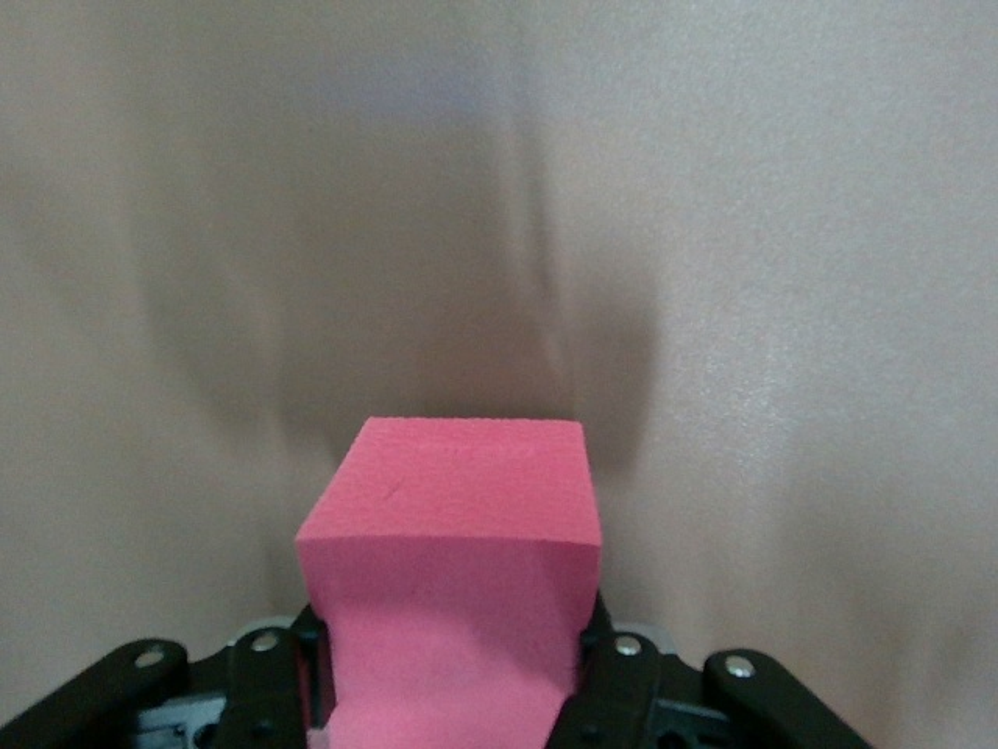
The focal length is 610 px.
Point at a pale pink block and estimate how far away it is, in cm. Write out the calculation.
Location: (448, 545)
Endpoints: (307, 583), (596, 583)
Size in the image = 596 - 307 = 289 px
True size ≈ 5.8 cm
Distance = focal length × true size / size in the image = 610 × 5.8 / 289 = 12.2 cm
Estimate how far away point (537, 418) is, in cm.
17.4
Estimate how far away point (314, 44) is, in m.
0.15
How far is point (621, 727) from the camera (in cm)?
8.6
